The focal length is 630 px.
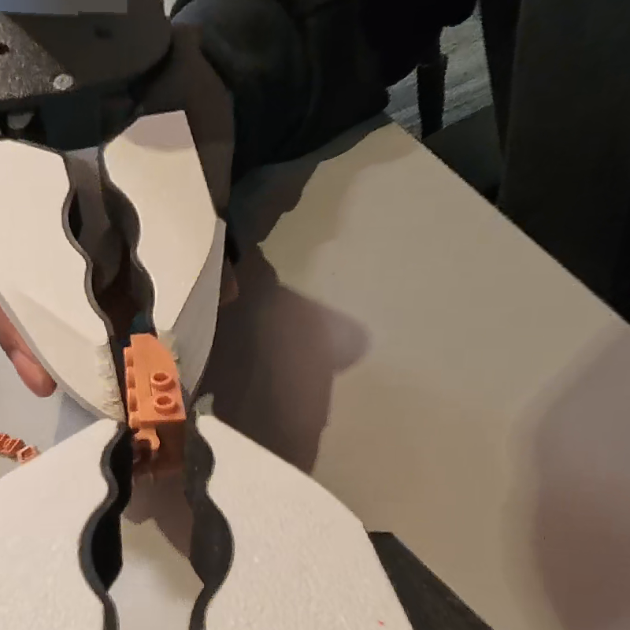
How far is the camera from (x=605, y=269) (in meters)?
0.26

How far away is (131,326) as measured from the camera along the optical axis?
23.5 centimetres

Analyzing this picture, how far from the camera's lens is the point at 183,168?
188 mm

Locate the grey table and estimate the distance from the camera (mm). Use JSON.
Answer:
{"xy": [548, 459], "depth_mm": 203}

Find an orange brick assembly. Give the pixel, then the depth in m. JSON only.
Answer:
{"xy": [155, 390], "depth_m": 0.134}

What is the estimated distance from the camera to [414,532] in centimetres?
18.8

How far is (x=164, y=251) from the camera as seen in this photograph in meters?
0.17

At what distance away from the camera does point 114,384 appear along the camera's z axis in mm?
150

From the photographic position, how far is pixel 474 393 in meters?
0.23

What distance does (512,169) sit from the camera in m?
0.30
